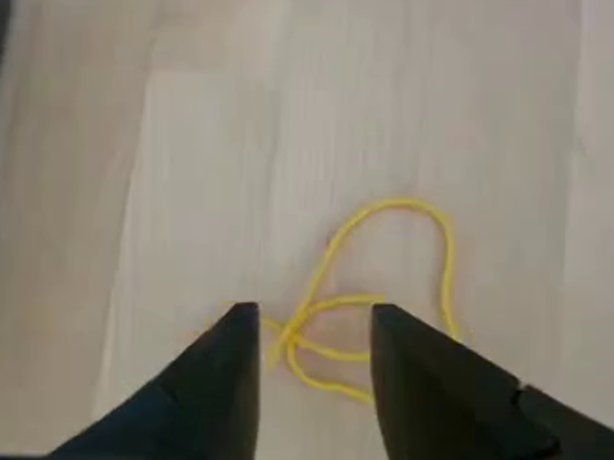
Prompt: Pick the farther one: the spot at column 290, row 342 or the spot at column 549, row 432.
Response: The spot at column 290, row 342

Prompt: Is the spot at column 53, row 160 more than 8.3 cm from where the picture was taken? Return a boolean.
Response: True

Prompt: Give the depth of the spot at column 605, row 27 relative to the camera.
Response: Roughly 20.6 cm

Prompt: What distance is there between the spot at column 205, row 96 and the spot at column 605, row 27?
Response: Roughly 13.2 cm

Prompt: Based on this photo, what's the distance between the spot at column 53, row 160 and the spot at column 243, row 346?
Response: Roughly 14.8 cm

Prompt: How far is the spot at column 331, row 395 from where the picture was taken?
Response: Roughly 19.1 cm

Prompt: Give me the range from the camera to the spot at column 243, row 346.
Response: Roughly 8.5 cm

